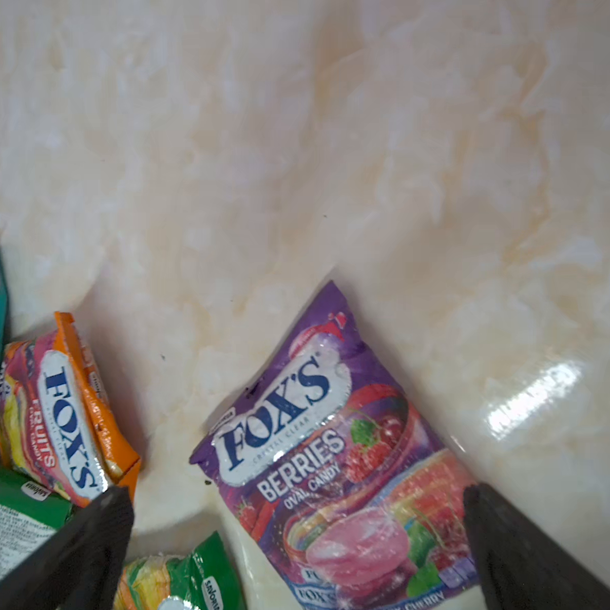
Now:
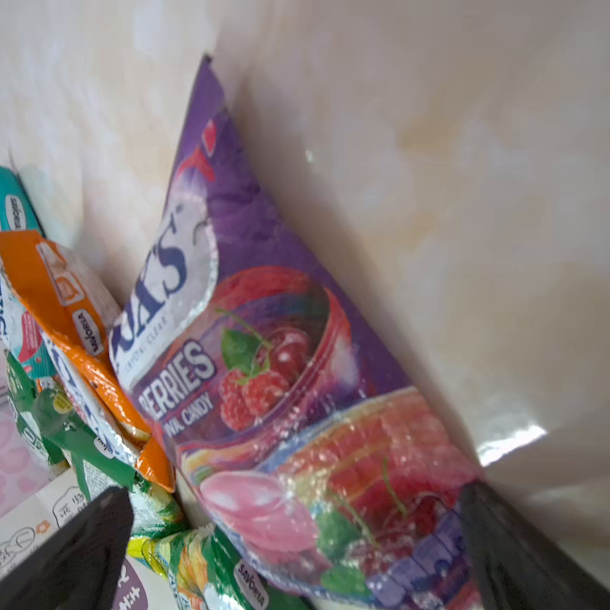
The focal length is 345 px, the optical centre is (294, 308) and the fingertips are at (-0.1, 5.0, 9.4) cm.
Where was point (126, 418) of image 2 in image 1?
[111, 457]
